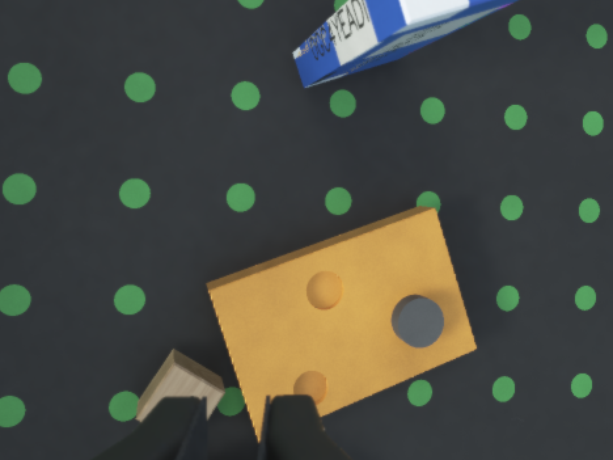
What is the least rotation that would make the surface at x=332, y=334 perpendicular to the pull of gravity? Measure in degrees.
0
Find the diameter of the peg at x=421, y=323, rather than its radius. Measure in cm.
2.2
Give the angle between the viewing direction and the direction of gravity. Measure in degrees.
15
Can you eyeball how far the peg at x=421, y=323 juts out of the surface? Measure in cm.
0.8
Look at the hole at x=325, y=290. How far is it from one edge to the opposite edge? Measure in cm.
1.7
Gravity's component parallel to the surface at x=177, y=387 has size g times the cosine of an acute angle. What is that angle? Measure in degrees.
90
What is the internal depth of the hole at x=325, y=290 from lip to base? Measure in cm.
0.3
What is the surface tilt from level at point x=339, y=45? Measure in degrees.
90
